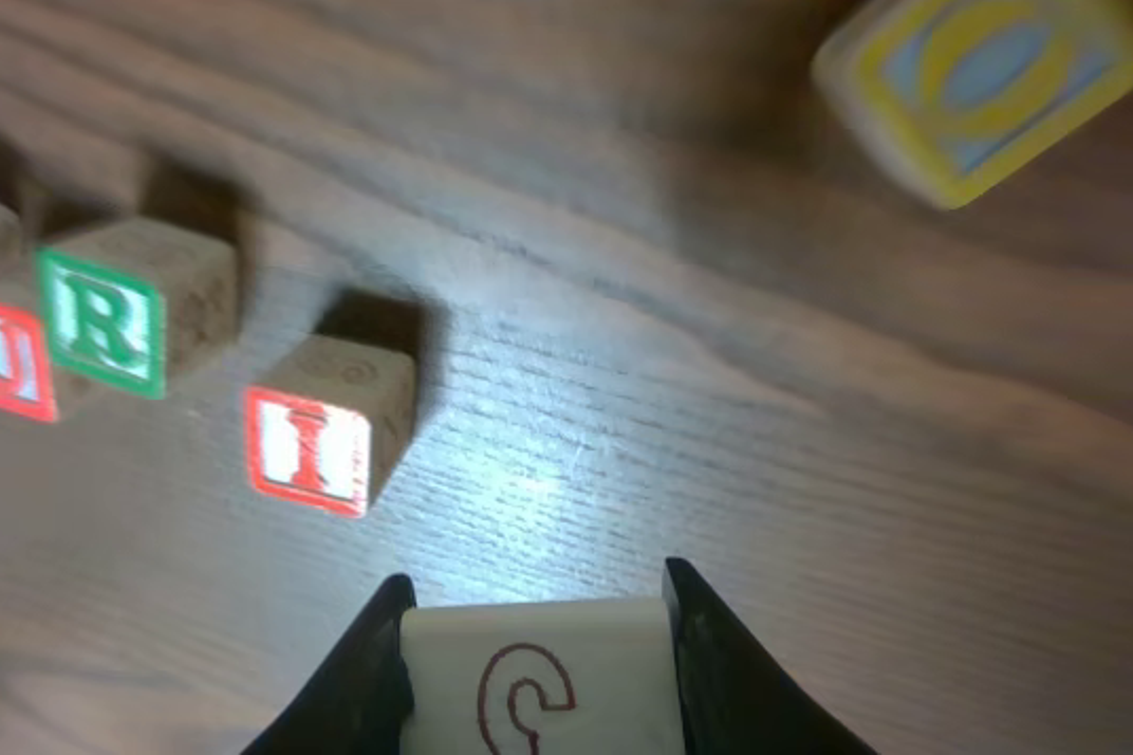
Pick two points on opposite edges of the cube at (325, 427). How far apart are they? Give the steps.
Physical span ≈ 4.0 cm
Edge pixels: (308, 505), (345, 342)
Span in the image = sqrt((345 - 308)^2 + (505 - 342)^2) = 167 px
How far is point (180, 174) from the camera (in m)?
0.166
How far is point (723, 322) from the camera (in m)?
0.154
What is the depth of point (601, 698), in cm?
7.7
